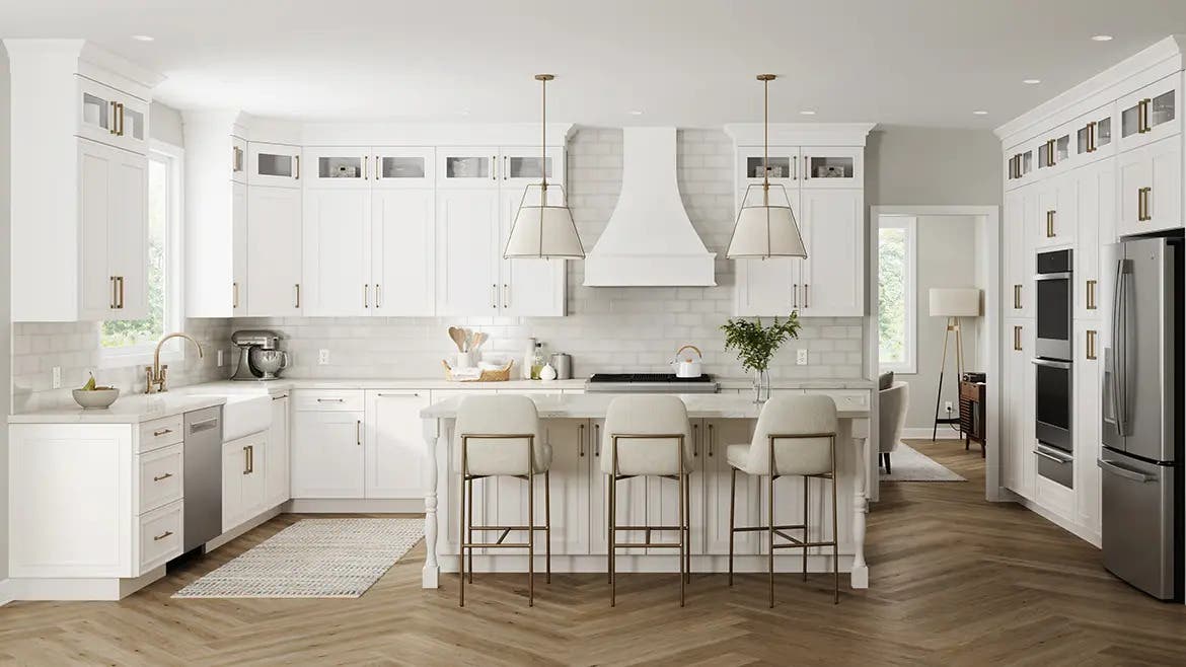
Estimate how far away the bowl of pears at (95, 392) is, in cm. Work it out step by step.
Edges: (74, 389), (110, 406)
Actual size ≈ 20.7 cm
Size in the image = sqrt((110 - 74)^2 + (406 - 389)^2) = 40 px
Focal length ≈ 990 px
Depth = focal length * actual size / size in the image = 990 * 20.7 / 40 = 512.3 cm
